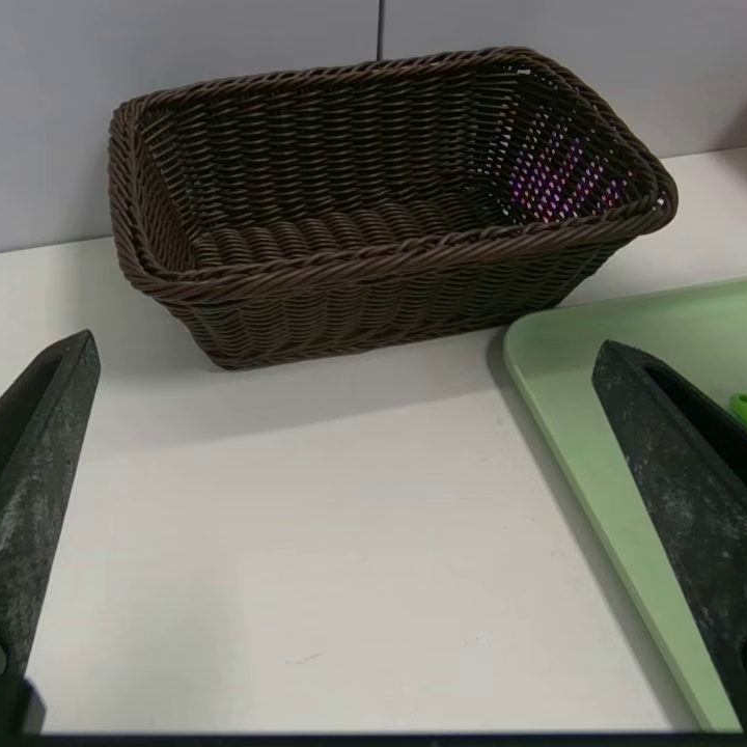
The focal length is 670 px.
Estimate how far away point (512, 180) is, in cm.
48.1
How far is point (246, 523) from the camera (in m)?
0.342
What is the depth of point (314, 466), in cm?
36.3
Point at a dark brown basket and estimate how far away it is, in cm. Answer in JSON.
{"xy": [364, 205], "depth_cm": 50.2}
